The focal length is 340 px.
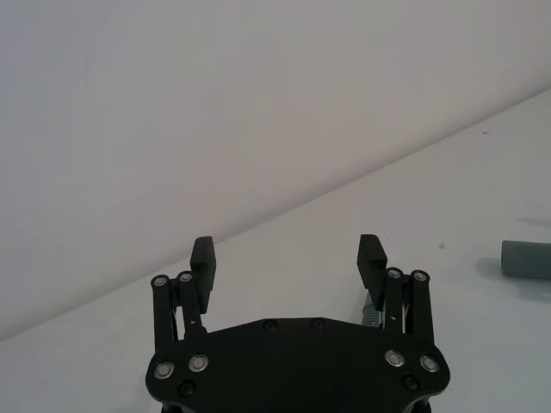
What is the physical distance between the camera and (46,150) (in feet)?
0.97

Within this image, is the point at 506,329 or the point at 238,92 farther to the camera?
the point at 238,92

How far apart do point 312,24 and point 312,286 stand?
287mm

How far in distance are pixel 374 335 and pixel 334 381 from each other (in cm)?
2.2

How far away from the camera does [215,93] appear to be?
348mm

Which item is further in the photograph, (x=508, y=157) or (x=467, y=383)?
(x=508, y=157)

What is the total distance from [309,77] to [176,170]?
192 millimetres

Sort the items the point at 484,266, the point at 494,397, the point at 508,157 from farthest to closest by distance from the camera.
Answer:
the point at 508,157, the point at 484,266, the point at 494,397

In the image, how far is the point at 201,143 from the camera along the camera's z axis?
1.183 feet

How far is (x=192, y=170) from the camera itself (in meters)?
0.37

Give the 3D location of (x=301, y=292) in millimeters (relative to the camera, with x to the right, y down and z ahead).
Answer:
(24, 74, 300)

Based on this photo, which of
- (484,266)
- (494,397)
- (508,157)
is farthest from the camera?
(508,157)

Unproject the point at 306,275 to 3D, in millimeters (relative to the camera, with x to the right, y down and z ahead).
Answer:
(29, 63, 316)

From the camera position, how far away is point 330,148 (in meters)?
0.46

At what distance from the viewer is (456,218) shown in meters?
0.36

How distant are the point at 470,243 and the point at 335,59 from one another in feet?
0.86

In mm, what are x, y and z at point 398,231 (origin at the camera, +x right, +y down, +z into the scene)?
(127, 24, 347)

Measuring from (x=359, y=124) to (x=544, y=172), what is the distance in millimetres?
237

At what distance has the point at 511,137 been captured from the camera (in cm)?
51.5

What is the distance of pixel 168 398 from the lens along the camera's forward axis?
8.9 centimetres

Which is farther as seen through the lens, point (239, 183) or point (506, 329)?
point (239, 183)

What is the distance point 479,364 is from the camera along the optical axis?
0.22 meters

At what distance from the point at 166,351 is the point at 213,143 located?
29.1cm
